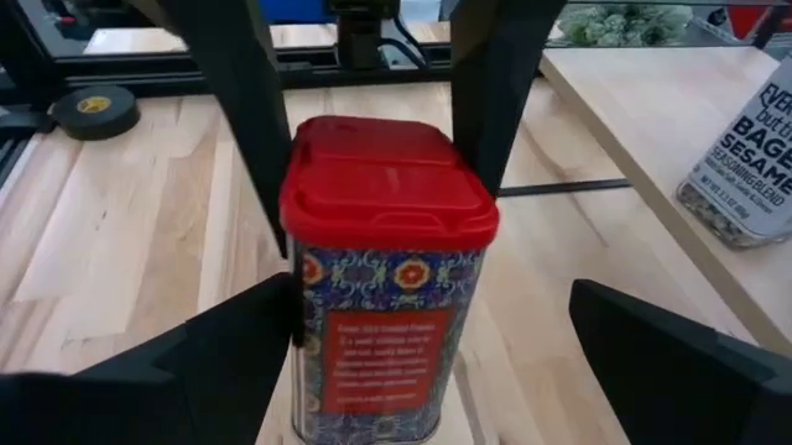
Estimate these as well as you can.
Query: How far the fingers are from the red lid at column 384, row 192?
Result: Approximately 3.7 centimetres.
